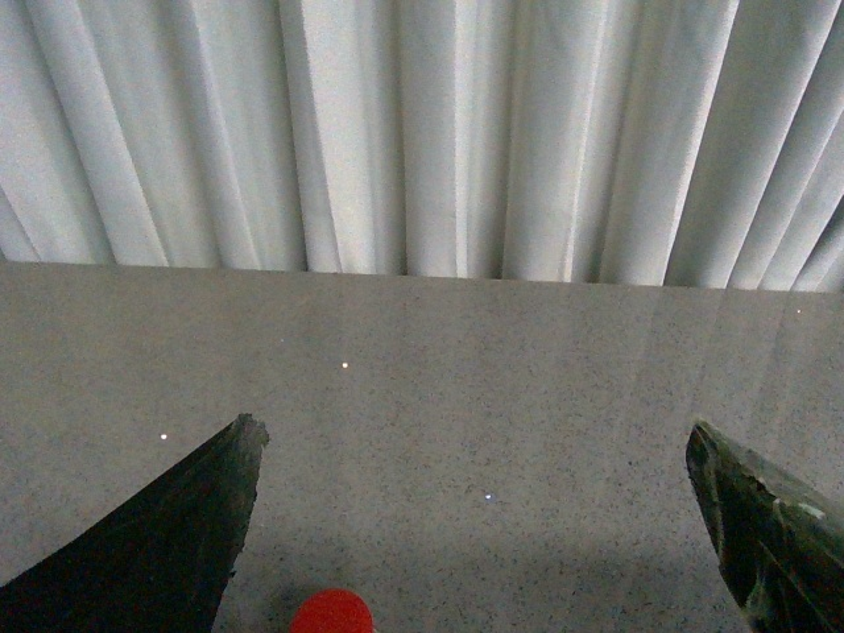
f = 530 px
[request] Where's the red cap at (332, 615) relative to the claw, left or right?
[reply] It's left for the red cap at (332, 615).
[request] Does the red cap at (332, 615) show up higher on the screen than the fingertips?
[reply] No.
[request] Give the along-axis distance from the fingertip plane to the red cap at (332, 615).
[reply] Roughly 6 centimeters.
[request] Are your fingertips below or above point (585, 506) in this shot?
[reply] In the shot, the fingertips are above point (585, 506).
